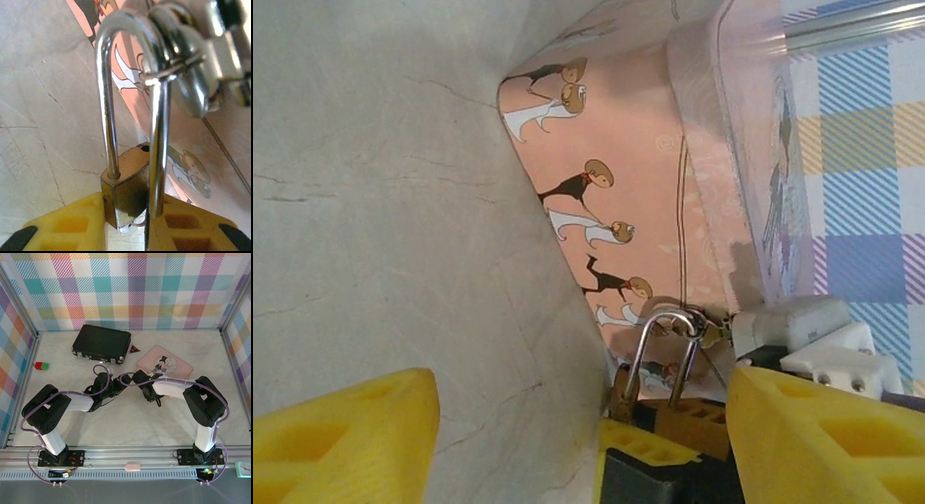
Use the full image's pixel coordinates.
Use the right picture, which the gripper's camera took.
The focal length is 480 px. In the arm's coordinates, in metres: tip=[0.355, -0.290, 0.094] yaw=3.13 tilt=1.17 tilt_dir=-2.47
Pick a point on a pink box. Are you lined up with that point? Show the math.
Pink box: pixel (646, 163)
Spot straight below the gripper: (345, 367)
Offset right in the picture ~ 0.066 m
Offset up in the picture ~ 0.064 m
Picture right, in the arm's axes = (cos(yaw), sin(yaw)) = (cos(3.13), sin(3.13)) = (-1.000, 0.012)
Picture up, in the arm's axes = (-sin(yaw), cos(yaw)) = (-0.012, -1.000)
Move = offset right * picture right + offset up * picture up = 0.066 * (-1.000, 0.012) + 0.064 * (-0.012, -1.000) = (-0.067, -0.063) m
Goal = tip + move = (0.355, -0.290) + (-0.067, -0.063) = (0.288, -0.353) m
Distance to move = sqrt((-0.067)**2 + (-0.063)**2) = 0.092 m
Lined up (within 0.02 m)? 0.092 >= 0.02, so no
